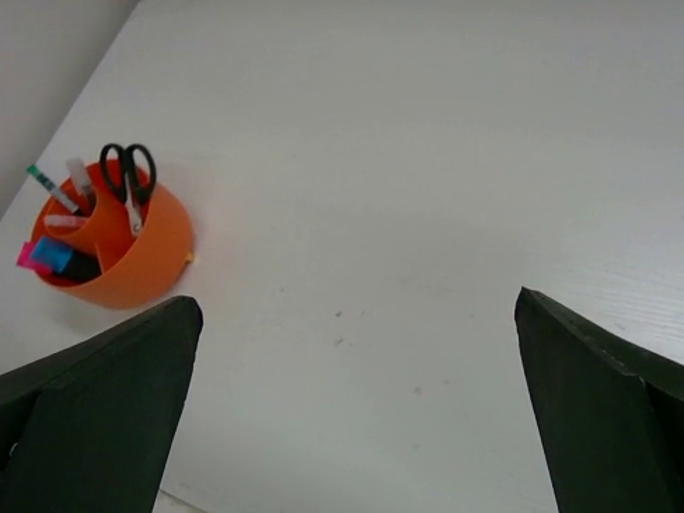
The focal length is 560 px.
estimated depth of the spot at pixel (632, 177)	49.4 centimetres
camera depth of the spot at pixel (645, 508)	7.8 centimetres
camera depth of the spot at pixel (335, 487)	48.0 centimetres
distance camera to the spot at pixel (247, 310)	58.0 centimetres
the spot at pixel (526, 240) depth	50.7 centimetres
distance from camera to the spot at pixel (674, 440)	6.9 centimetres
the spot at pixel (527, 328) z distance from camera	13.7 centimetres
